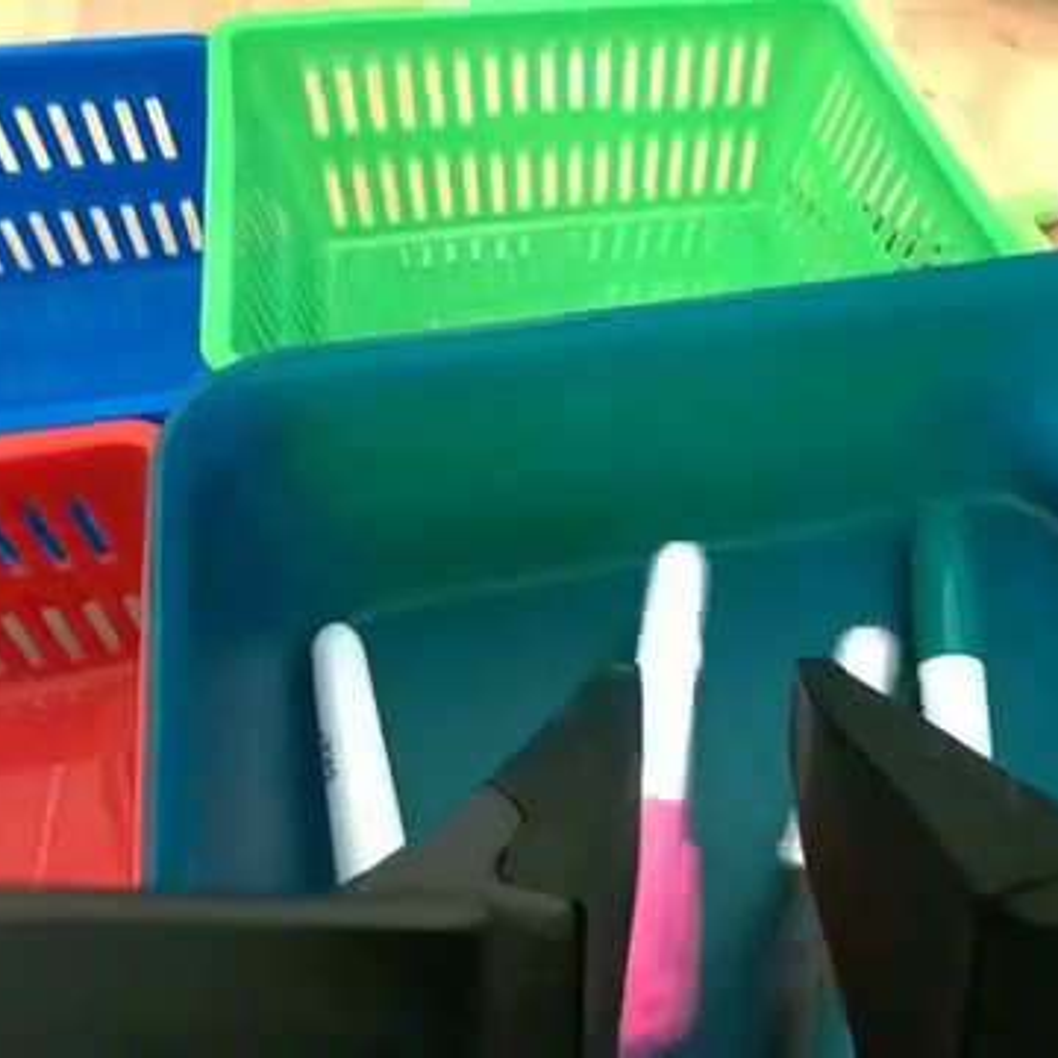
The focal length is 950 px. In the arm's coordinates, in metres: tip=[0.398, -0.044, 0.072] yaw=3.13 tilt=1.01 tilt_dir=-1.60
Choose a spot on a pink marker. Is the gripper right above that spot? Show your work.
Pink marker: pixel (665, 706)
Spot straight below the gripper: (667, 871)
Offset right in the picture ≈ 0.001 m
Offset up in the picture ≈ 0.029 m
Picture right, in the arm's axes = (cos(yaw), sin(yaw)) = (cos(3.13), sin(3.13)) = (-1.000, 0.012)
Picture up, in the arm's axes = (-sin(yaw), cos(yaw)) = (-0.012, -1.000)
Move = offset right × picture right + offset up × picture up = 0.001 × (-1.000, 0.012) + 0.029 × (-0.012, -1.000) = (-0.001, -0.029) m
Goal = tip + move = (0.398, -0.044) + (-0.001, -0.029) = (0.397, -0.073) m
Distance to move = √((-0.001)² + (-0.029)²) = 0.029 m
Lined up (within 0.02 m)? 0.029 ≥ 0.02, so no
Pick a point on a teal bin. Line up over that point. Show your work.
Teal bin: pixel (551, 336)
Spot straight below the gripper: (667, 871)
Offset right in the picture ≈ -0.021 m
Offset up in the picture ≈ 0.069 m
Picture right, in the arm's axes = (cos(yaw), sin(yaw)) = (cos(3.13), sin(3.13)) = (-1.000, 0.012)
Picture up, in the arm's axes = (-sin(yaw), cos(yaw)) = (-0.012, -1.000)
Move = offset right × picture right + offset up × picture up = -0.021 × (-1.000, 0.012) + 0.069 × (-0.012, -1.000) = (0.020, -0.069) m
Goal = tip + move = (0.398, -0.044) + (0.020, -0.069) = (0.418, -0.113) m
Distance to move = √(0.020² + (-0.069)²) = 0.072 m
Lined up before the move (within 0.02 m)? 0.072 ≥ 0.02, so no
